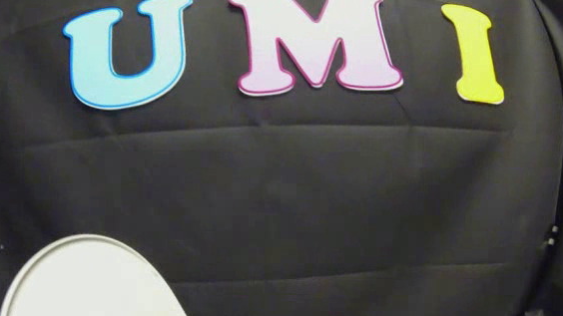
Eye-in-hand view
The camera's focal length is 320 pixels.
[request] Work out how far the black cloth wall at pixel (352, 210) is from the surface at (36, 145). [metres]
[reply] Straight line: 0.783 m.
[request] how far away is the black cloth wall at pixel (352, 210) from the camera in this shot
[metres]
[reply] Close to 0.696 m.
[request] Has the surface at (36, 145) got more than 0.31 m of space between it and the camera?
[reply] Yes.
